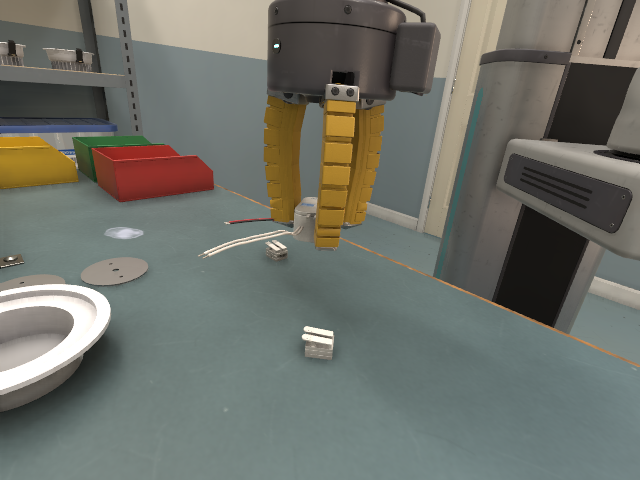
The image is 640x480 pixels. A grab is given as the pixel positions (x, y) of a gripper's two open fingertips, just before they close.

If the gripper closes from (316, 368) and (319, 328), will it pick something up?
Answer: Yes

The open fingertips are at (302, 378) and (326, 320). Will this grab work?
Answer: Yes

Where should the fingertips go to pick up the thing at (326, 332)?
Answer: [[315, 321], [323, 380]]

